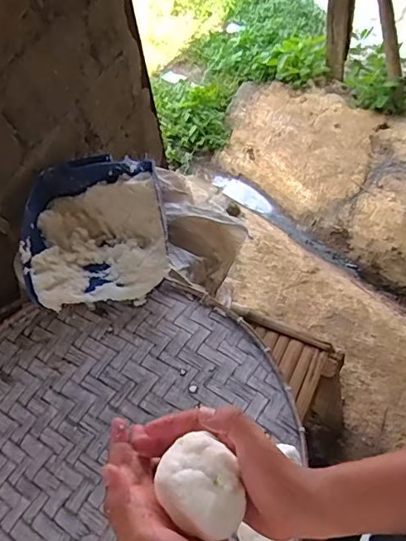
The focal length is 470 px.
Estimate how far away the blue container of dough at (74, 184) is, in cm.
102.4
